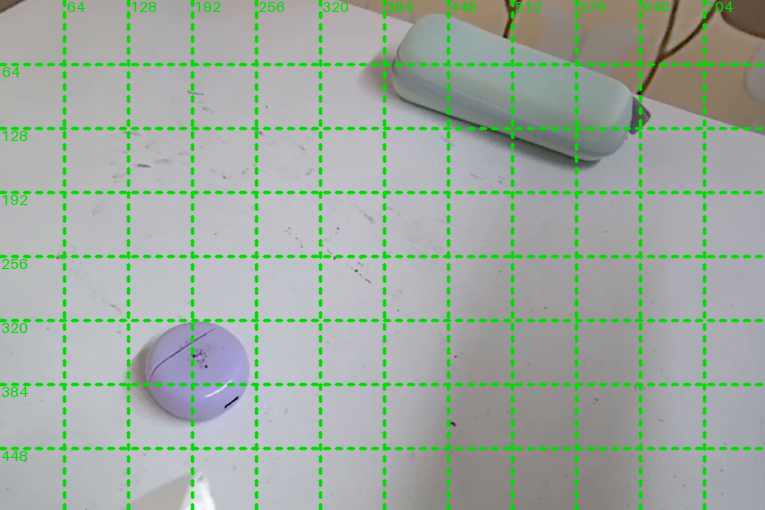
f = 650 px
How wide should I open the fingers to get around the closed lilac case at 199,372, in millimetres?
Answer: Around 49 mm.
